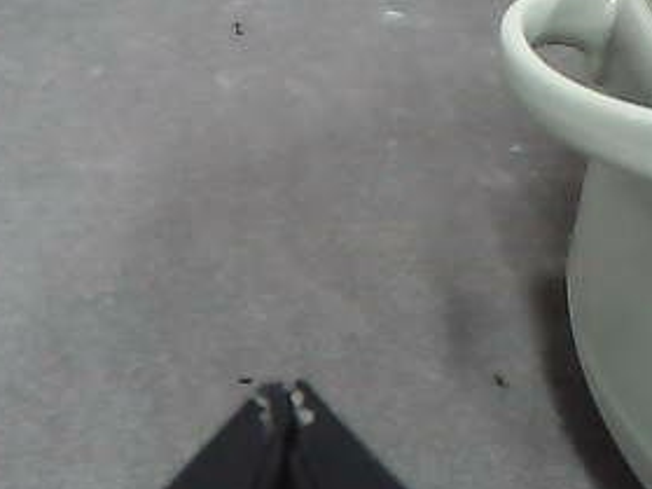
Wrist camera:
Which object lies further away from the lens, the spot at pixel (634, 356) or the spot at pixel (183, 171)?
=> spot at pixel (183, 171)
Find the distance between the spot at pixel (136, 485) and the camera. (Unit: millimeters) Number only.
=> 280
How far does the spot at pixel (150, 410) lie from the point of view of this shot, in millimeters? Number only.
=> 302
